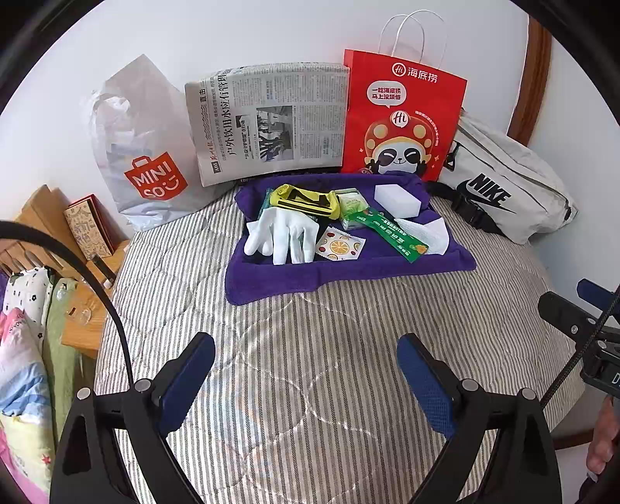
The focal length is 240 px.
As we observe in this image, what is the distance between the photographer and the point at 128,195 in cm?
31.9

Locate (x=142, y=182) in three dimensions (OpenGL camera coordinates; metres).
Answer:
(-0.265, 0.140, -0.300)

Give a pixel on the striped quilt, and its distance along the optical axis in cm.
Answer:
(310, 368), 26.1 cm

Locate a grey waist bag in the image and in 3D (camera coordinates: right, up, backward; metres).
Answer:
(503, 187), at (0.401, 0.167, -0.339)

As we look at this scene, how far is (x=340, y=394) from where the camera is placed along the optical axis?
0.788ft

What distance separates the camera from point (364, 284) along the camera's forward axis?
32.6cm

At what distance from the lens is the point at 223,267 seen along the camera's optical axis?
34.6 cm

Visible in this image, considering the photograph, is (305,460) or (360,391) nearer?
(305,460)

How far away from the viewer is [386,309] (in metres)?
0.304

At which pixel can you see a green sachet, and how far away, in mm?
(396,235), 337 mm

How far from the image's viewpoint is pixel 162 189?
0.323 meters

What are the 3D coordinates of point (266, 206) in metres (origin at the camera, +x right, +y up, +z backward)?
(-0.065, 0.100, -0.367)

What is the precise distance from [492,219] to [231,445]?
1.973 ft

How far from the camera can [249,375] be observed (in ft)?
0.838

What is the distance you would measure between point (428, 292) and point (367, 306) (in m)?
0.100

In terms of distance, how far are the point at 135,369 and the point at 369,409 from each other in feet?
1.009

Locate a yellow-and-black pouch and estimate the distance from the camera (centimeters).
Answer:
(305,201), 35.3 centimeters

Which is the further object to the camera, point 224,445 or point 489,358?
point 489,358

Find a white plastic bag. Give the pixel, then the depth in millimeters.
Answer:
(143, 147), 243 millimeters

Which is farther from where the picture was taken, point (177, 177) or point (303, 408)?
point (177, 177)

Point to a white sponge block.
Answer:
[397, 200]

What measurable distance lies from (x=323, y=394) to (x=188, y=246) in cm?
31.2

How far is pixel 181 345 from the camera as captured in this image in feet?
0.892
